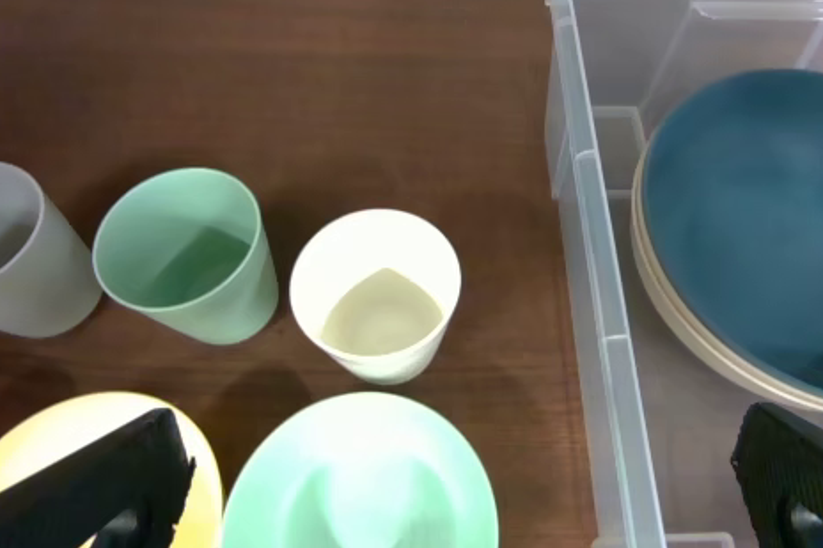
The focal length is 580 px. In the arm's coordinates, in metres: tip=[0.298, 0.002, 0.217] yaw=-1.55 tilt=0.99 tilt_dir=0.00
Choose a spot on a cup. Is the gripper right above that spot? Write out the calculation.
Cup: at (180, 249)
Where the gripper would land: (450, 525)
Offset right in the picture ≈ -0.157 m
Offset up in the picture ≈ 0.138 m
Picture right, in the arm's axes = (cos(yaw), sin(yaw)) = (cos(-1.55), sin(-1.55)) = (0.021, -1.000)
Picture up, in the arm's axes = (-sin(yaw), cos(yaw)) = (1.000, 0.021)
Move = offset right × picture right + offset up × picture up = -0.157 × (0.021, -1.000) + 0.138 × (1.000, 0.021) = (0.135, 0.160) m
Goal = tip + move = (0.298, 0.002) + (0.135, 0.160) = (0.433, 0.162) m
Length of the move = √(0.135² + 0.160²) = 0.209 m
Lined up (within 0.02 m)? 0.209 ≥ 0.02, so no
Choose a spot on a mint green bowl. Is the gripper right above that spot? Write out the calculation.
Mint green bowl: at (362, 481)
Where the gripper would land: (450, 525)
Offset right in the picture ≈ -0.046 m
Offset up in the picture ≈ 0.020 m
Picture right, in the arm's axes = (cos(yaw), sin(yaw)) = (cos(-1.55), sin(-1.55)) = (0.021, -1.000)
Picture up, in the arm's axes = (-sin(yaw), cos(yaw)) = (1.000, 0.021)
Move = offset right × picture right + offset up × picture up = -0.046 × (0.021, -1.000) + 0.020 × (1.000, 0.021) = (0.019, 0.046) m
Goal = tip + move = (0.298, 0.002) + (0.019, 0.046) = (0.317, 0.048) m
Length of the move = √(0.019² + 0.046²) = 0.050 m
Lined up (within 0.02 m)? 0.050 ≥ 0.02, so no
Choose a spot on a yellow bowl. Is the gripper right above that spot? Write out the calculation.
Yellow bowl: at (66, 426)
Where the gripper would land: (450, 525)
Offset right in the picture ≈ -0.183 m
Offset up in the picture ≈ 0.038 m
Picture right, in the arm's axes = (cos(yaw), sin(yaw)) = (cos(-1.55), sin(-1.55)) = (0.021, -1.000)
Picture up, in the arm's axes = (-sin(yaw), cos(yaw)) = (1.000, 0.021)
Move = offset right × picture right + offset up × picture up = -0.183 × (0.021, -1.000) + 0.038 × (1.000, 0.021) = (0.034, 0.184) m
Goal = tip + move = (0.298, 0.002) + (0.034, 0.184) = (0.332, 0.186) m
Length of the move = √(0.034² + 0.184²) = 0.187 m
Lined up (within 0.02 m)? 0.187 ≥ 0.02, so no
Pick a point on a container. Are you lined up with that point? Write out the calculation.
Container: at (685, 9)
Where the gripper would land: (450, 525)
Offset right in the picture ≈ 0.137 m
Offset up in the picture ≈ 0.276 m
Picture right, in the arm's axes = (cos(yaw), sin(yaw)) = (cos(-1.55), sin(-1.55)) = (0.021, -1.000)
Picture up, in the arm's axes = (-sin(yaw), cos(yaw)) = (1.000, 0.021)
Move = offset right × picture right + offset up × picture up = 0.137 × (0.021, -1.000) + 0.276 × (1.000, 0.021) = (0.279, -0.131) m
Goal = tip + move = (0.298, 0.002) + (0.279, -0.131) = (0.577, -0.129) m
Length of the move = √(0.279² + (-0.131)²) = 0.308 m
Lined up (within 0.02 m)? 0.308 ≥ 0.02, so no
